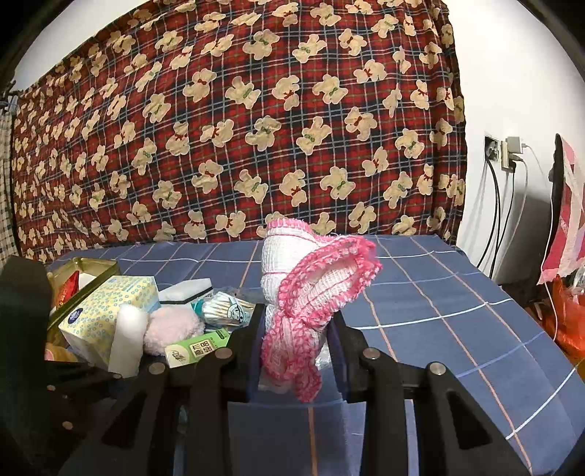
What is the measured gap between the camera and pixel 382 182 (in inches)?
18.12

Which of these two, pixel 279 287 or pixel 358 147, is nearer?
pixel 279 287

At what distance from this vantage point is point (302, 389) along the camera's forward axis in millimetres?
99

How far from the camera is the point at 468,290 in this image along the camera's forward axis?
27.6 cm

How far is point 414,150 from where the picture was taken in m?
0.426

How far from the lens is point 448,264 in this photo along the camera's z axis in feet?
1.184

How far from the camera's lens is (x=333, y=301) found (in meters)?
0.101

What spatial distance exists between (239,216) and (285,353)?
0.432m

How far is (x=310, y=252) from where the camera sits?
11.1 centimetres

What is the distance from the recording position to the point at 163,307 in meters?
0.230

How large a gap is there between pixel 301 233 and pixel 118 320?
204 millimetres

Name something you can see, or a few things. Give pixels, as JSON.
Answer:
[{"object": "gold tin", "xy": [82, 267]}]

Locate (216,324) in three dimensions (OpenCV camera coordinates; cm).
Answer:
(-8.2, 7.5, 21.7)

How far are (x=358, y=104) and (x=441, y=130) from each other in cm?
20.9

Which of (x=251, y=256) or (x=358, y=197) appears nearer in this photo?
(x=251, y=256)

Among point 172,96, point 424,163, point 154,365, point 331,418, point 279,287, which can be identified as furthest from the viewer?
point 424,163

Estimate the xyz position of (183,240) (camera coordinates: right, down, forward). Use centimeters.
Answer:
(-28.0, -3.0, 51.4)

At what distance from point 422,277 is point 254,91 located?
18.73 inches
